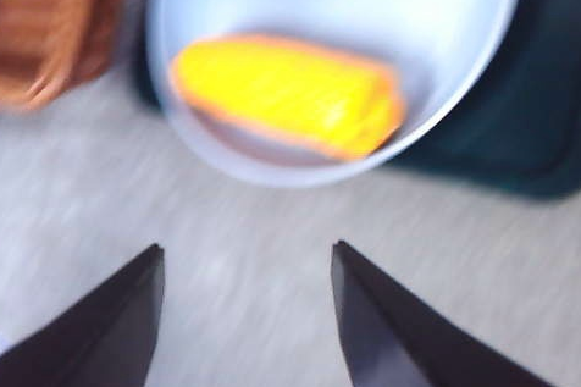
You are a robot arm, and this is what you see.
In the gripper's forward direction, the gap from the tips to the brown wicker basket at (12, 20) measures 35.0 cm.
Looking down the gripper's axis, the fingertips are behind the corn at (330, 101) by 12.1 cm.
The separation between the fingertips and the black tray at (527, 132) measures 16.7 cm.
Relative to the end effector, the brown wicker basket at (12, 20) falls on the left.
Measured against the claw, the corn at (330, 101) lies right.
